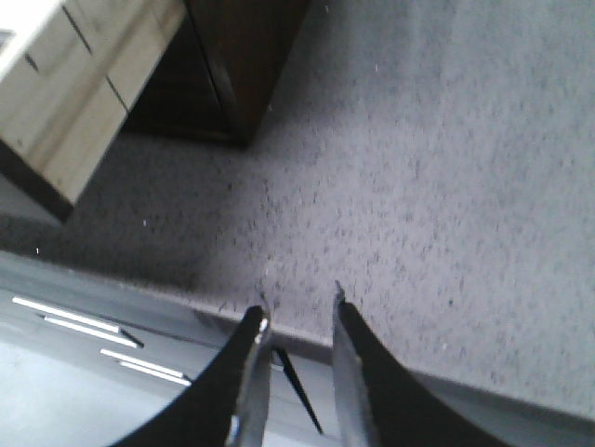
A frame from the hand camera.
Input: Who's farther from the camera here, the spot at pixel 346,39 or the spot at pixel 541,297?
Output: spot at pixel 346,39
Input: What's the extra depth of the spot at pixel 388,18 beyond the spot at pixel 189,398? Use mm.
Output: 333
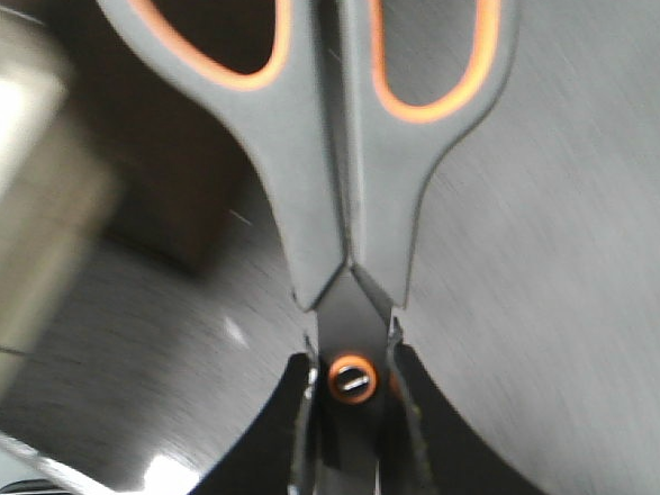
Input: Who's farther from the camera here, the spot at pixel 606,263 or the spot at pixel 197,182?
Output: spot at pixel 606,263
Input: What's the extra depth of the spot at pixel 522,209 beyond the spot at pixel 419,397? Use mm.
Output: 269
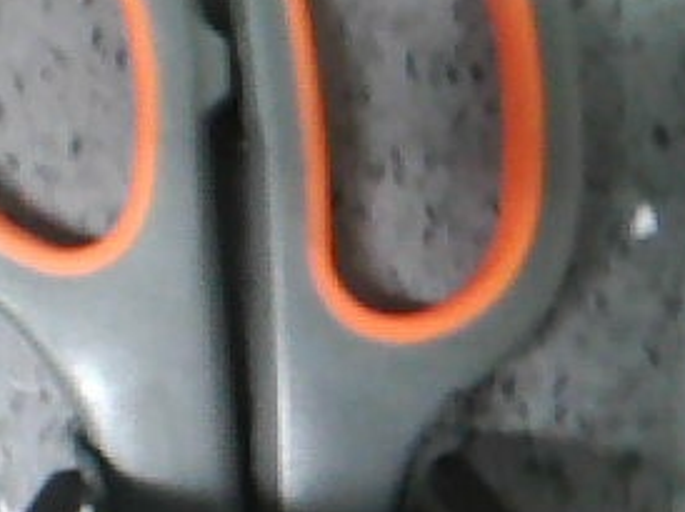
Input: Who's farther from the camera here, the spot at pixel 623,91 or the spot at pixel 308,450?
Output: spot at pixel 623,91
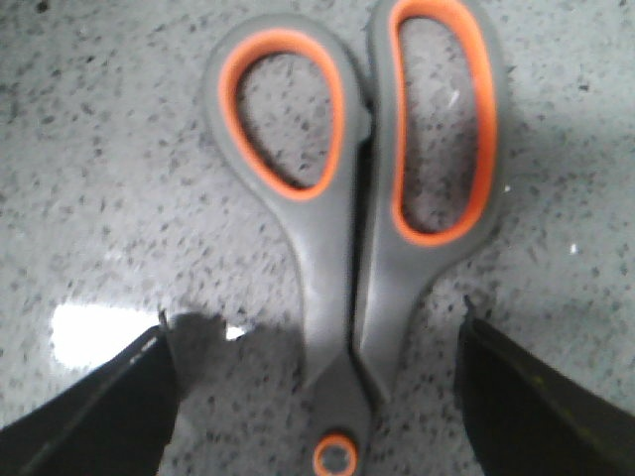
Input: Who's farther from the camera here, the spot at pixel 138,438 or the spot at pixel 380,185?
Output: spot at pixel 380,185
